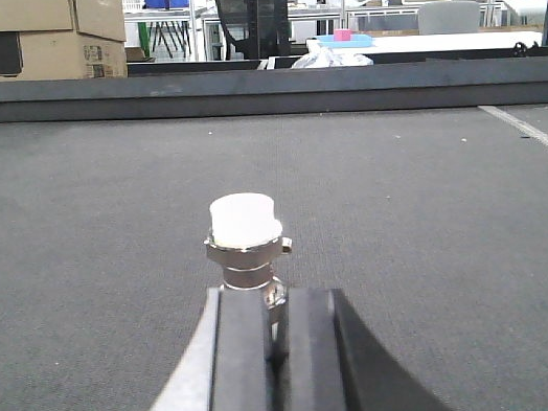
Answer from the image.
### Identify the one closer to the camera: the spot at pixel 535,254 or the spot at pixel 156,360.
spot at pixel 156,360

### Identify the one closer to the camera: the spot at pixel 480,392 or the spot at pixel 281,14.
spot at pixel 480,392

### Identify the one closer to the camera: the spot at pixel 147,104 or the spot at pixel 27,351.
spot at pixel 27,351

### Identify the one closer to the camera: the valve at 245,234 or the spot at pixel 521,90.
valve at 245,234

